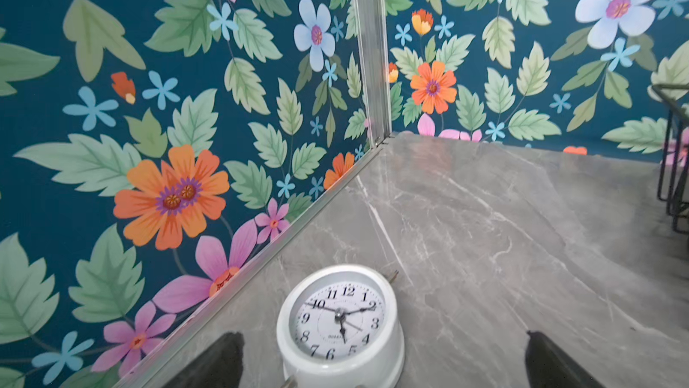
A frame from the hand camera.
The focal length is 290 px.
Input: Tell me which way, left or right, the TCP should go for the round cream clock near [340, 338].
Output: left
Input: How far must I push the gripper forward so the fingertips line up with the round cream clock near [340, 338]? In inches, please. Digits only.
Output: 2.5
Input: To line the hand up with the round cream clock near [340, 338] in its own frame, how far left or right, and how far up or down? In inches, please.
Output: left: 1.1, down: 3.0
